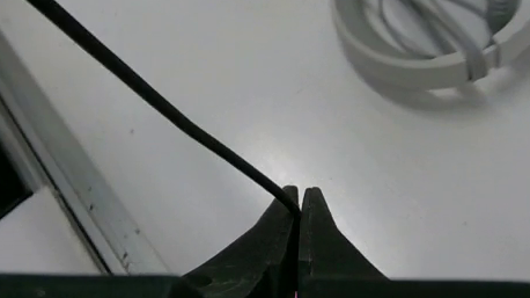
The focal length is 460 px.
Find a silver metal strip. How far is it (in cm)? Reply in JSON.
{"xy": [125, 249], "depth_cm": 38.1}
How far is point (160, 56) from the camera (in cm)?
46.3
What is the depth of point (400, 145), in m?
0.380
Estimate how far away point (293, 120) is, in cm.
40.6
